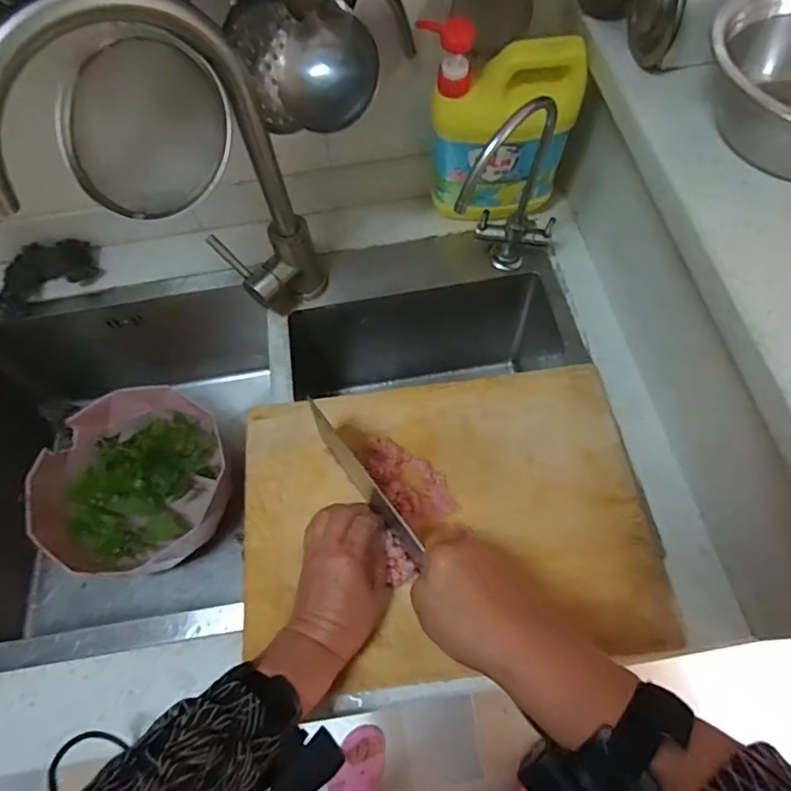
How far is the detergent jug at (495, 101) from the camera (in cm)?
55.6
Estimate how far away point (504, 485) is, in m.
0.50
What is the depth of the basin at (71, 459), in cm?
71.2
